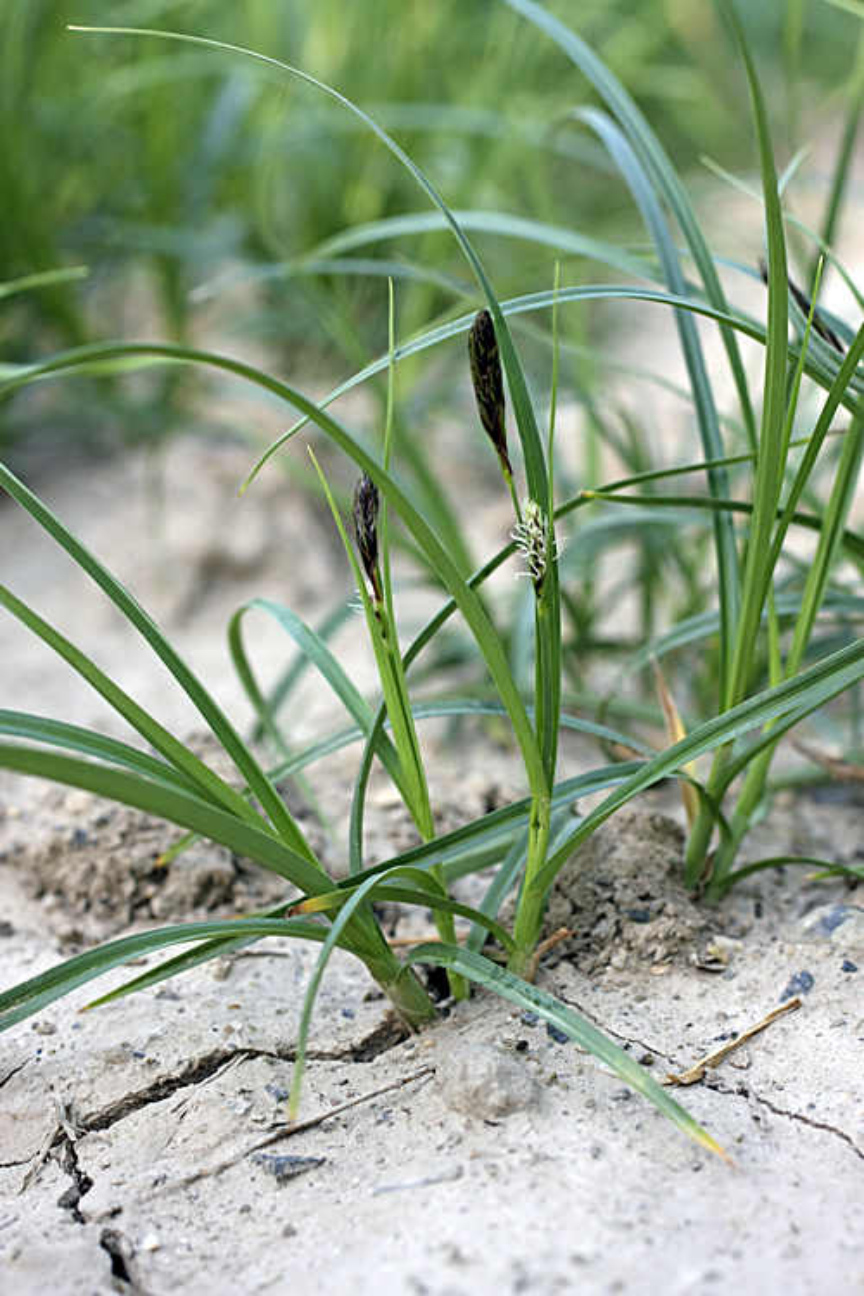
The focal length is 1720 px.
How wide is the dark flower spike at (489,386), for grasping purposes?
Answer:
0.3cm
How long is the dark flower spike at (489,386) at its longest point?
Answer:
2.0cm
What's the biggest dimension of the small pebble at (486,1082)?
Answer:
1.4cm
